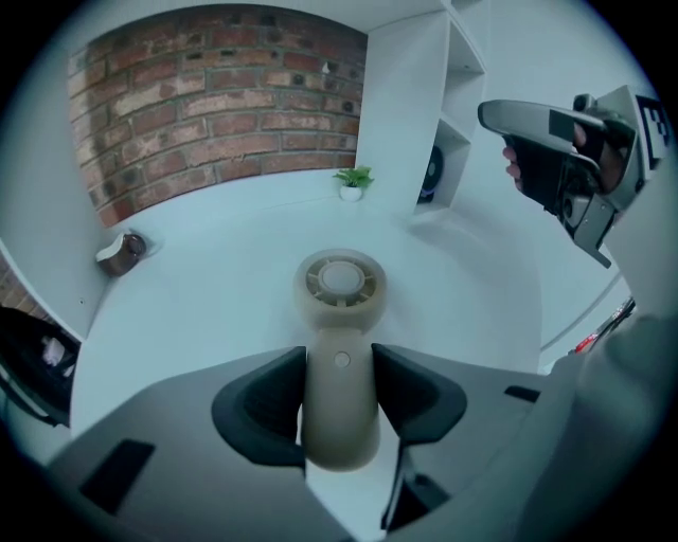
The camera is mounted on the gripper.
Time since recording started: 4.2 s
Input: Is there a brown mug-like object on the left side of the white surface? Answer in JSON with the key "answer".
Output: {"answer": "yes"}
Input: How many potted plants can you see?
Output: One potted plant
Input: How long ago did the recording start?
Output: 4.2 s
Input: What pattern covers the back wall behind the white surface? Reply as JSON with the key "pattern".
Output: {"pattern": "brick"}
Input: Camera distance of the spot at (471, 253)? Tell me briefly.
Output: 31.9 centimetres or so.
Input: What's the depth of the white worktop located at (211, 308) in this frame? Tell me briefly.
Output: Maybe 17.8 centimetres.
